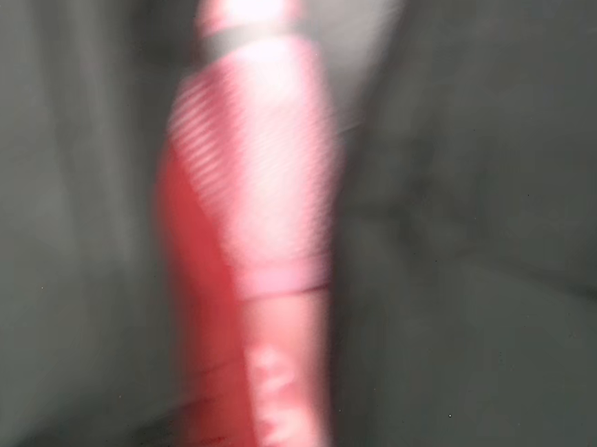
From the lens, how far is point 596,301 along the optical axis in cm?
18.5

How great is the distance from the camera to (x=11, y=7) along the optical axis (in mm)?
83

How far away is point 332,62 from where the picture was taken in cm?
18.9

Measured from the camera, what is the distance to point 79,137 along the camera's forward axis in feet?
0.284

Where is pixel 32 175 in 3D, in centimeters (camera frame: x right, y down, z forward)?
(-5.5, -0.9, 8.5)

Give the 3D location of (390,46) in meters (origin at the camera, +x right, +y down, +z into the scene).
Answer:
(0.034, -0.065, 0.190)

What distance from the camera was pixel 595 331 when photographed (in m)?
0.183

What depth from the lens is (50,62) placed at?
0.084 metres

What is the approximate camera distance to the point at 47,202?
8.6 centimetres

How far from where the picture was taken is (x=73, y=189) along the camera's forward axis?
0.286 feet

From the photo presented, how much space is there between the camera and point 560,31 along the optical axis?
7.89 inches

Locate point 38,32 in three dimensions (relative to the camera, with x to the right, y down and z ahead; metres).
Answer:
(-0.054, -0.037, 0.084)

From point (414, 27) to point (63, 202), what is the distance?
154 mm
